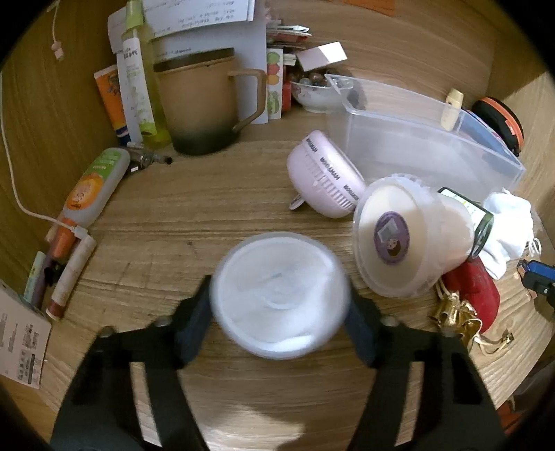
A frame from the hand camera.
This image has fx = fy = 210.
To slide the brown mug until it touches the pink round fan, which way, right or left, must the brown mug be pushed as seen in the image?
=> Right.
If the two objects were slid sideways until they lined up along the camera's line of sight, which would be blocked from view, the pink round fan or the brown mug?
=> The brown mug.
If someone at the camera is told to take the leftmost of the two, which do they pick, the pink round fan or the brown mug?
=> The brown mug.
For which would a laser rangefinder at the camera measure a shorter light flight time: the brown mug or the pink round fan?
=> The pink round fan.
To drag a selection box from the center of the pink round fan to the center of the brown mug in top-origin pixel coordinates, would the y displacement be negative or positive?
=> Negative.
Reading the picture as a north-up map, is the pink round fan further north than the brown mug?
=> No.
